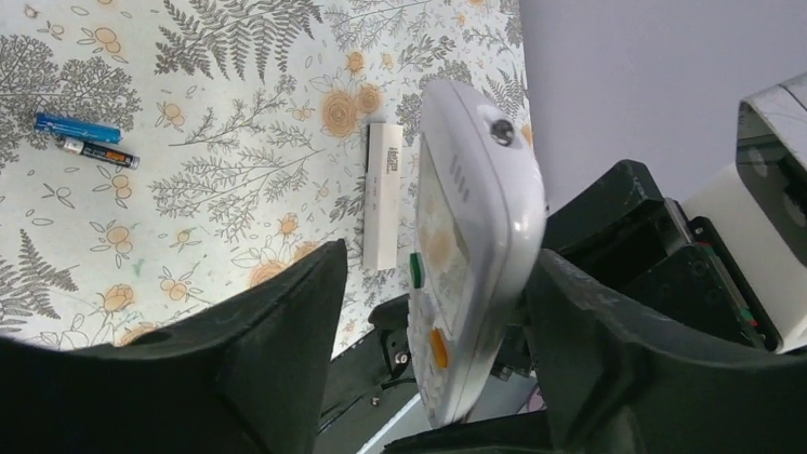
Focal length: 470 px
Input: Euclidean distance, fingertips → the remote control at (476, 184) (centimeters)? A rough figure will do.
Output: About 5 cm.
